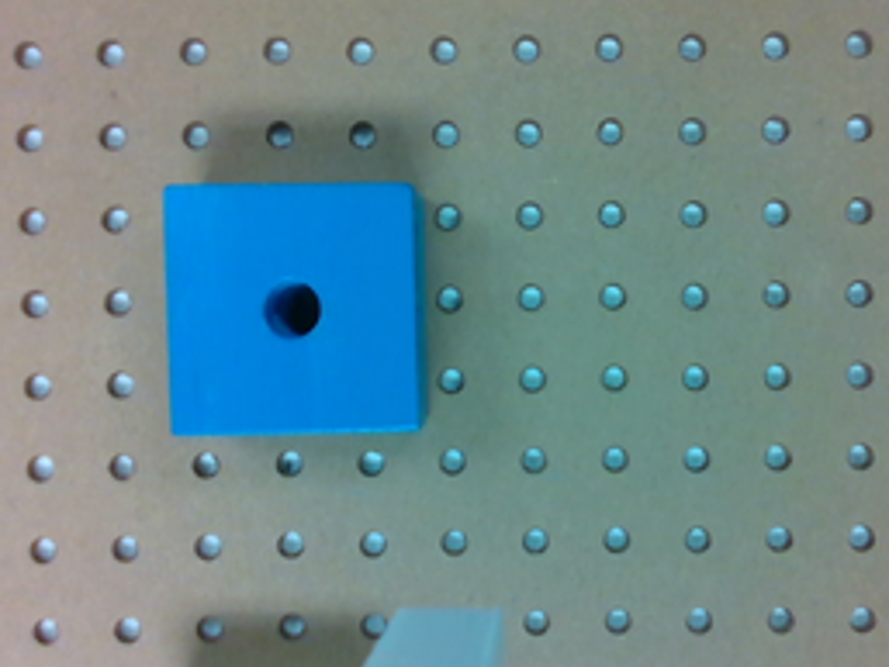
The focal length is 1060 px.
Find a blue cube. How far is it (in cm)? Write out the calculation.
Location: (295, 281)
Edge pixels: (166, 311), (422, 304)
Size in the image = sqrt((422 - 166)^2 + (311 - 304)^2) = 256 px
Real size: about 7.1 cm
Distance = focal length * real size / size in the image = 1060 * 7.1 / 256 = 29.4 cm
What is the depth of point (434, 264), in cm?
32.9
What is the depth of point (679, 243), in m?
0.33
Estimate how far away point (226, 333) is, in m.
0.30
